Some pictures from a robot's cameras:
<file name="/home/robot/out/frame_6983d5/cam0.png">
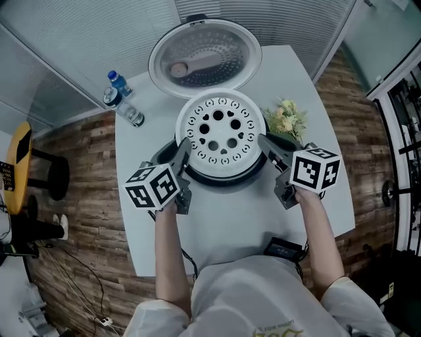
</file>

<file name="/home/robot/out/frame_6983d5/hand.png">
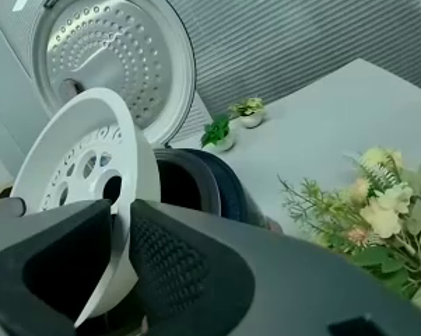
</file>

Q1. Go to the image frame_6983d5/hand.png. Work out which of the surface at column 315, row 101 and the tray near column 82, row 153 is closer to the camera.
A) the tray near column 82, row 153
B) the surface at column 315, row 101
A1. A) the tray near column 82, row 153

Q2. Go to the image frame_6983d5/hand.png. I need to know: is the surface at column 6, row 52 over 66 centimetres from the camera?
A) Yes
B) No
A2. A) Yes

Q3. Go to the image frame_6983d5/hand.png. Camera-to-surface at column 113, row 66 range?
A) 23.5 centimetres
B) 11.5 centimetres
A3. A) 23.5 centimetres

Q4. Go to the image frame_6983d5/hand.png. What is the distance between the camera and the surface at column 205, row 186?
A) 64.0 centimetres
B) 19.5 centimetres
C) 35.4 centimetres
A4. B) 19.5 centimetres

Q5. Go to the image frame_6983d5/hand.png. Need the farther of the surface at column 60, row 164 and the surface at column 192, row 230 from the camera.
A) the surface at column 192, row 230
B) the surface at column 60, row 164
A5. B) the surface at column 60, row 164

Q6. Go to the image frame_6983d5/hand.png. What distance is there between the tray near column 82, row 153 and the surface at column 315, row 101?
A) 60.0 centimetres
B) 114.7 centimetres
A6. A) 60.0 centimetres

